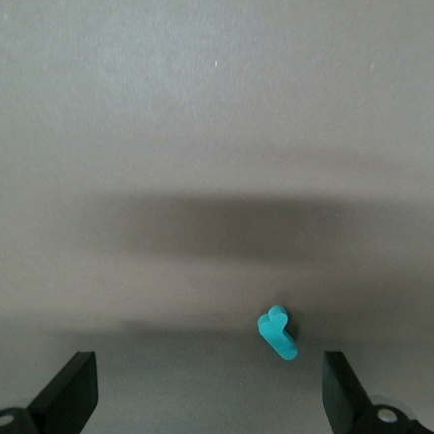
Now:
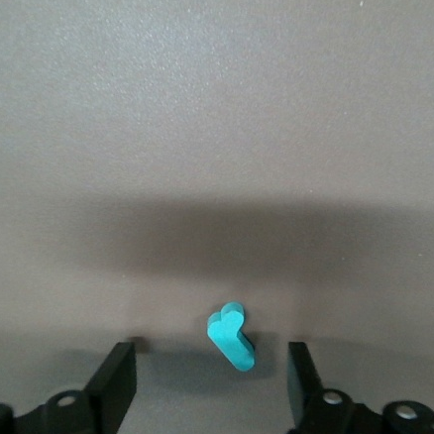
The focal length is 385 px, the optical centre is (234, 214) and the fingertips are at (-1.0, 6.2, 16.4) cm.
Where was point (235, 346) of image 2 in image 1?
[281, 341]
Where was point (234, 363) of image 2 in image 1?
[280, 353]
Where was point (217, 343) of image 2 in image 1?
[266, 337]
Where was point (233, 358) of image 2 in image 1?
[279, 349]
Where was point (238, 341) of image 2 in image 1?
[283, 336]
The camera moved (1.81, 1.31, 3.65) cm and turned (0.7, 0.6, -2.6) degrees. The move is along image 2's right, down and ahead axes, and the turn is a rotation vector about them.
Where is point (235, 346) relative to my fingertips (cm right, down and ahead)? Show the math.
In image 1: (281, 341)
Lens distortion: small
Without the rotation = (281, 341) rotated by (-0.7, -0.6, 2.6) degrees = (271, 348)
Shift in x = 271 - 235 = 36 px
Pixels from centre = 271 - 234 = 37 px
Depth = (focal length * move right - pixels from centre * move ahead) / shift = (385 * 1.81 - 37 * 3.65) / 36 = (696.85 - 135.05) / 36 = 561.8 / 36 = 15.6 cm
Right of the camera = (x - centre x) * depth / focal length = (235 - 234) * 15.6 / 385 = 0.0 cm
Down from the camera = (y - centre y) * depth / focal length = (346 - 214) * 15.6 / 385 = 5.3 cm
Offset = (right, down, depth) - fingertips = (0.0, 5.3, 15.6) - (-1.0, 6.2, 16.4) = (1.0, -0.9, -0.8) cm
Between the fingers? yes
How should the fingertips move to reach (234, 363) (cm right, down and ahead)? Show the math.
In image 1: (280, 353)
Lens distortion: small
Without the rotation = (280, 353) rotated by (-0.7, -0.6, 2.6) degrees = (270, 360)
Shift in x = 270 - 234 = 36 px
Pixels from centre = 270 - 234 = 36 px
Depth = (focal length * move right - pixels from centre * move ahead) / shift = (385 * 1.81 - 36 * 3.65) / 36 = (696.85 - 131.4) / 36 = 565.45 / 36 = 15.7 cm
Right of the camera = (x - centre x) * depth / focal length = (234 - 234) * 15.7 / 385 = 0.0 cm
Down from the camera = (y - centre y) * depth / focal length = (363 - 214) * 15.7 / 385 = 6.1 cm
Offset = (right, down, depth) - fingertips = (0.0, 6.1, 15.7) - (-1.0, 6.2, 16.4) = (1.0, -0.1, -0.7) cm
Between the fingers? yes
